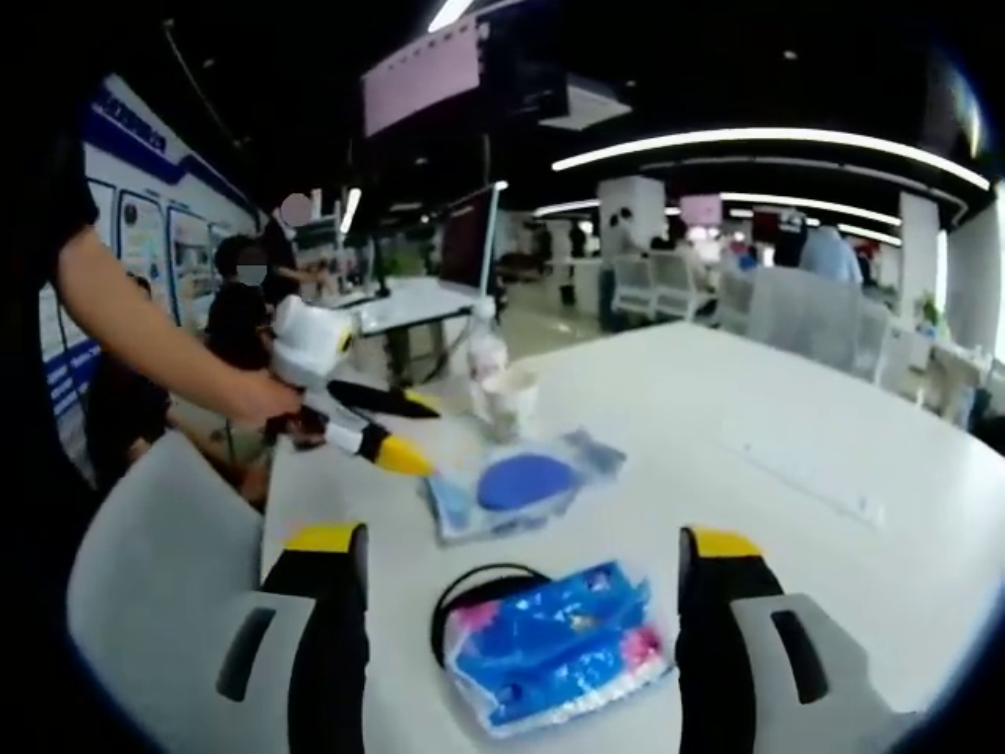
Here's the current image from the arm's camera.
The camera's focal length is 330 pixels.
the cup at (518, 407) distance from lens (centimeters): 41.6
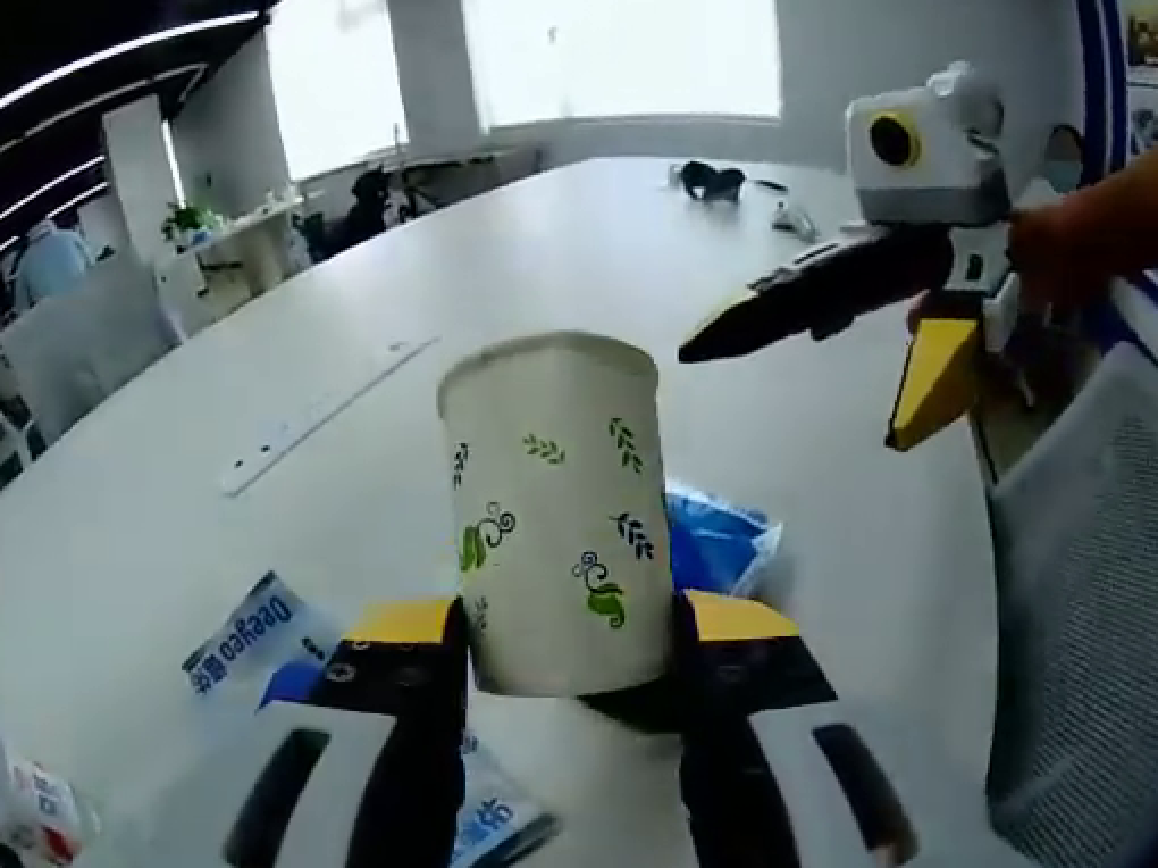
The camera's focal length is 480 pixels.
the paper cup distance from lens (centimeters): 10.5
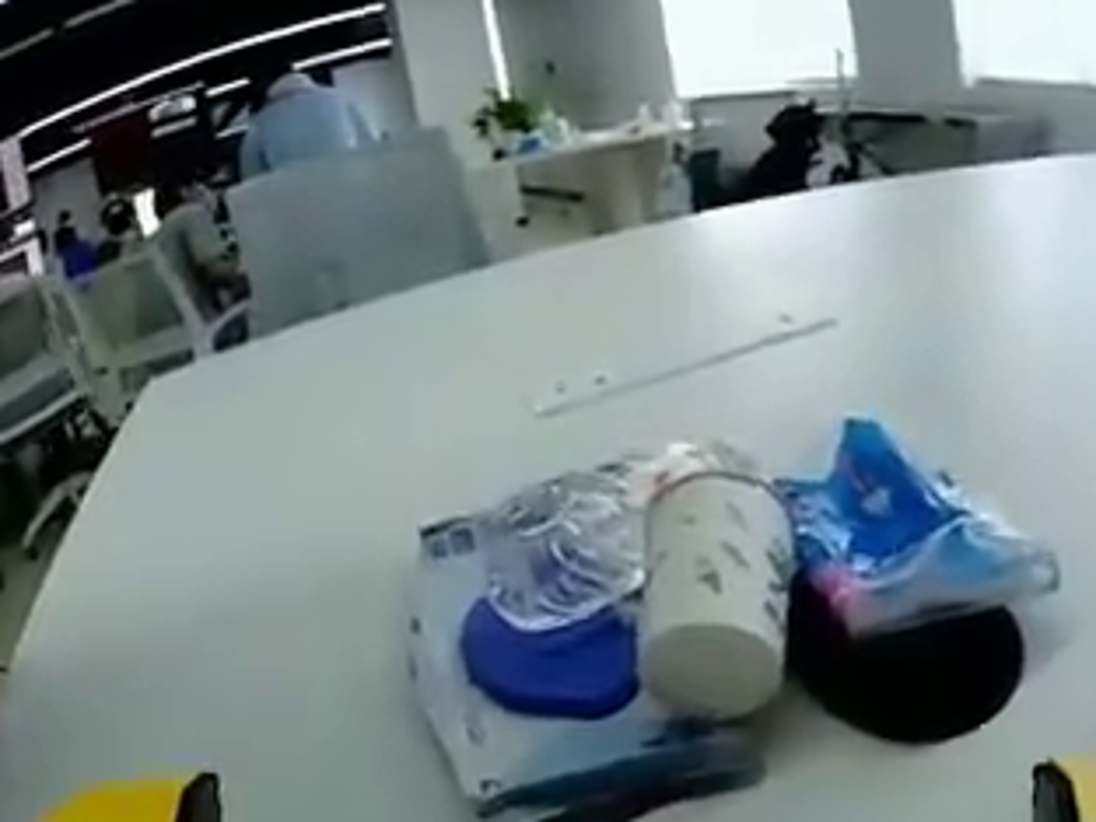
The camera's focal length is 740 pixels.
the paper cup distance from lens (centimeters): 26.7
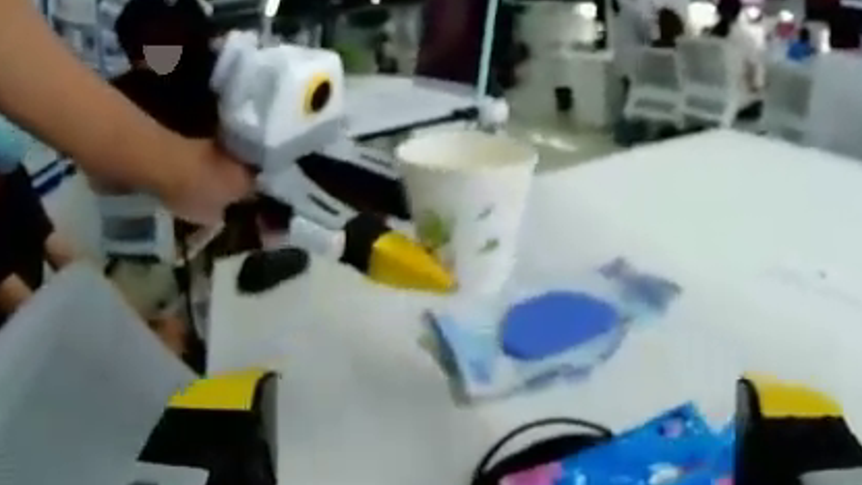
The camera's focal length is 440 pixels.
the cup at (467, 179) distance from lens (centimeters): 21.1
